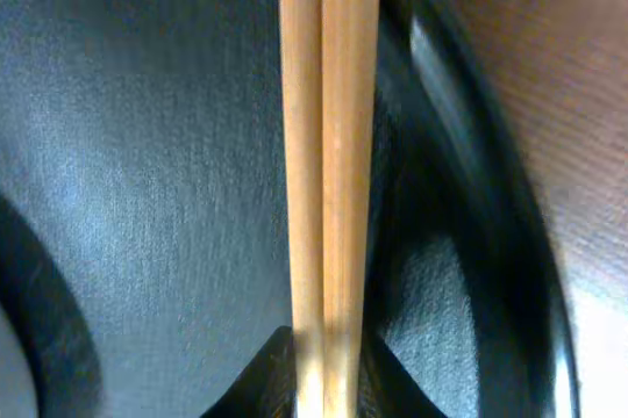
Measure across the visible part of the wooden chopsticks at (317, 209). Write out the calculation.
Real size ~ 1.7 cm
Edge pixels: (288, 209), (368, 209)
Size in the image = 368 - 288 = 80 px
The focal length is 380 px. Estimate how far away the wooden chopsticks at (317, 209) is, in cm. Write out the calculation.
Distance from the camera = focal length * real size / size in the image = 380 * 1.7 / 80 = 8.1 cm
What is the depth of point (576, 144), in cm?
7.6
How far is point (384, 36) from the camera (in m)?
0.074
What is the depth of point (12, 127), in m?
0.110
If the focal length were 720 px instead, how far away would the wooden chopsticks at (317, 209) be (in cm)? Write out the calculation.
Distance from the camera = focal length * real size / size in the image = 720 * 1.7 / 80 = 15.3 cm
